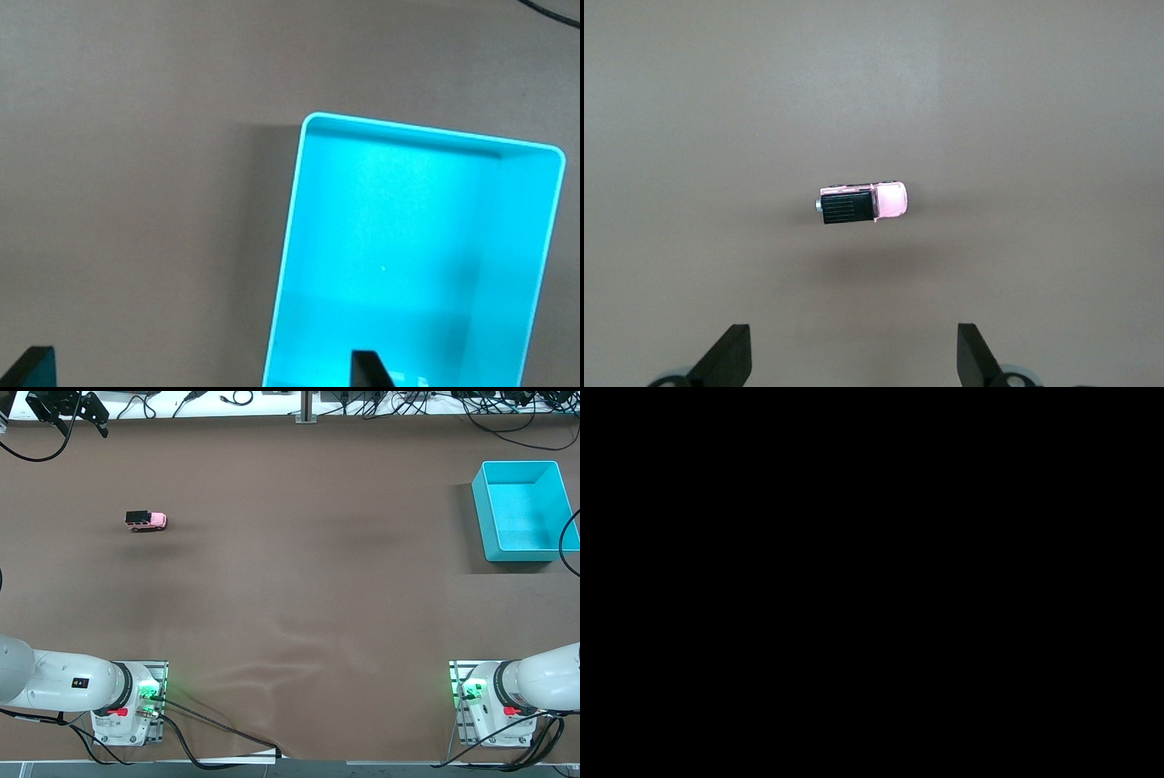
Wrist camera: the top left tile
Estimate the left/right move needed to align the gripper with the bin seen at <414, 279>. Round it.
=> Right 21cm.
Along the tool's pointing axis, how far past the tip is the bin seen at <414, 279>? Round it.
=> About 38cm.
